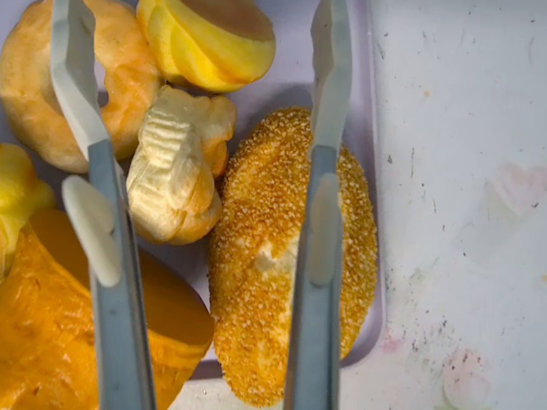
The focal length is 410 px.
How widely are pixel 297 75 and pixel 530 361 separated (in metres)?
0.24

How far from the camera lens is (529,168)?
0.984ft

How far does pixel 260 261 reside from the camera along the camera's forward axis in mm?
226

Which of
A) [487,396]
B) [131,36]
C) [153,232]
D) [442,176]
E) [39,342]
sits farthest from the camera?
[487,396]

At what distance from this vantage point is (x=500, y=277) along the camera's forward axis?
12.09 inches

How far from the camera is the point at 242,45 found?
8.04 inches

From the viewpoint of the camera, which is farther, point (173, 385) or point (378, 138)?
point (378, 138)

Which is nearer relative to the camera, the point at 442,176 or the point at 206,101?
the point at 206,101

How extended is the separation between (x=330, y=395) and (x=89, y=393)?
142mm

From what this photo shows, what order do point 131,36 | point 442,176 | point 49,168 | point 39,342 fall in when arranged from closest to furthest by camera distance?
point 39,342, point 131,36, point 49,168, point 442,176

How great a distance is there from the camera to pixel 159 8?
203 millimetres

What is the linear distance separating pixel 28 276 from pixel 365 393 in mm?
238

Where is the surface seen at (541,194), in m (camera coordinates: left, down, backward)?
(-0.174, -0.007, -0.303)

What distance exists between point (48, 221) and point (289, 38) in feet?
0.59

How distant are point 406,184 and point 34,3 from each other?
0.26m

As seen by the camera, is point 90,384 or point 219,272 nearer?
point 90,384

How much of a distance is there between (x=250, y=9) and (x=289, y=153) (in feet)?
0.26

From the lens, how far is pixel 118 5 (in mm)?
235

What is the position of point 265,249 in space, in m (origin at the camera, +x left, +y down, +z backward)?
(0.006, 0.023, -0.227)

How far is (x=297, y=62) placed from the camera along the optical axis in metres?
0.27

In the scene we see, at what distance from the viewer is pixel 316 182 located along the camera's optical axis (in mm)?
92

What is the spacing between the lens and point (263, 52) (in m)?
0.21

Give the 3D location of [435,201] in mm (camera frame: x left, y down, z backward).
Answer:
(-105, -3, -296)
